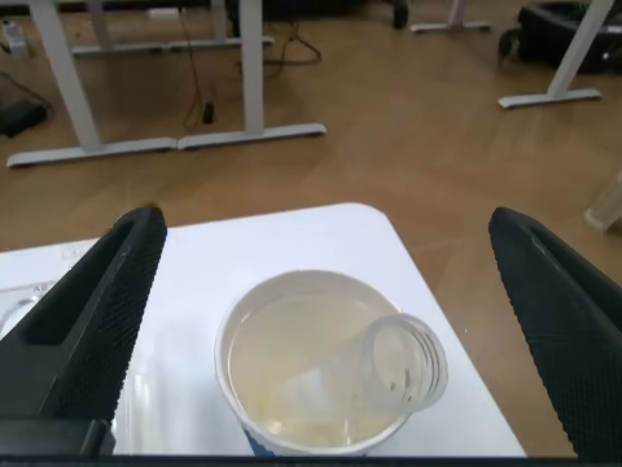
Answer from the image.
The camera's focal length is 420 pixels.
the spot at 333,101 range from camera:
194.4 cm
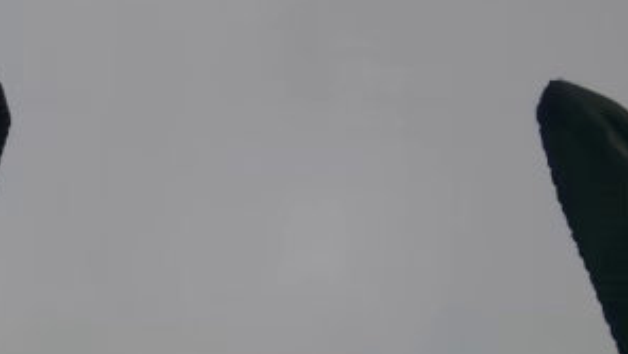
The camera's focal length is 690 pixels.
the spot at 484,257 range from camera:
29.6 cm
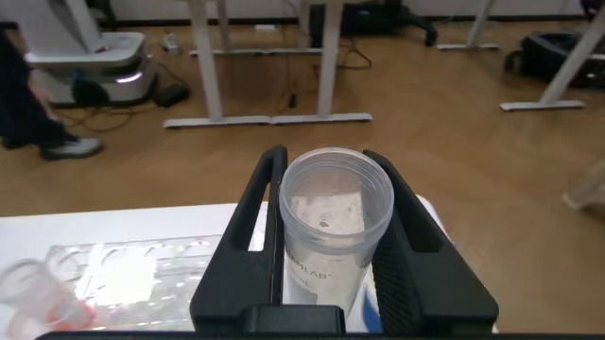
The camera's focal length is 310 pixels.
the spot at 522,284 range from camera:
111.1 cm
